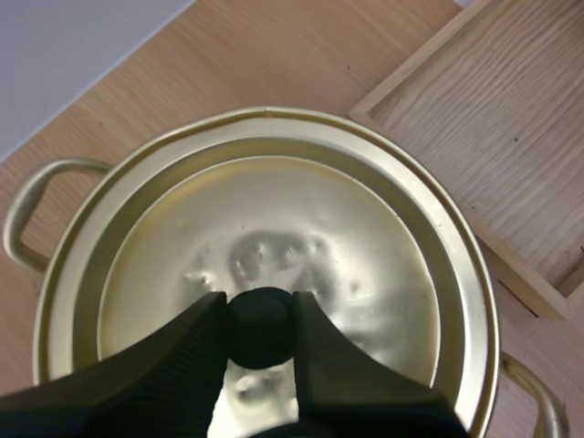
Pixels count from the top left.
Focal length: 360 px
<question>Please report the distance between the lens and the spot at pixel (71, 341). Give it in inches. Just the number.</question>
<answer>5.3</answer>
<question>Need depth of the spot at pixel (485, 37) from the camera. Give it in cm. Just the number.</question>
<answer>22.8</answer>
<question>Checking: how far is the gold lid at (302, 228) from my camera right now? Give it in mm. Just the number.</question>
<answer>144</answer>
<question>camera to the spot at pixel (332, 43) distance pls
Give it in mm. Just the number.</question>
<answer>243</answer>
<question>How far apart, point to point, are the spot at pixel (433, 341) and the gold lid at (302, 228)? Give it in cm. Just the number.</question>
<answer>6.6</answer>
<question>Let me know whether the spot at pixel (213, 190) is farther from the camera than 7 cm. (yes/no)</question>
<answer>yes</answer>
